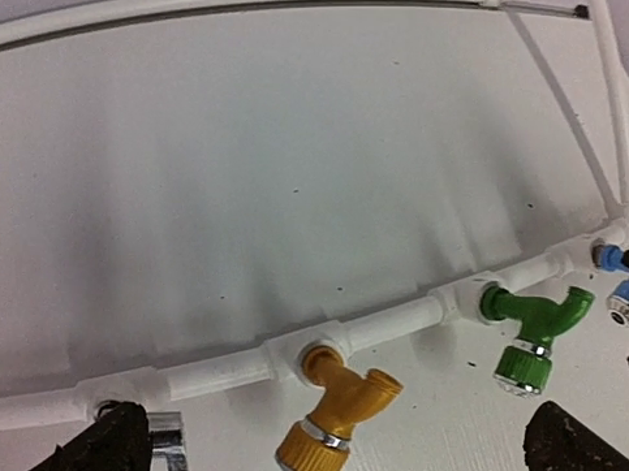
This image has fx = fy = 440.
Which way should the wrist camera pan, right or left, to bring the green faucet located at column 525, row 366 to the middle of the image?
right
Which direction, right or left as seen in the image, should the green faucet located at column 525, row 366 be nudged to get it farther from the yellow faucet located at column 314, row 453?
right
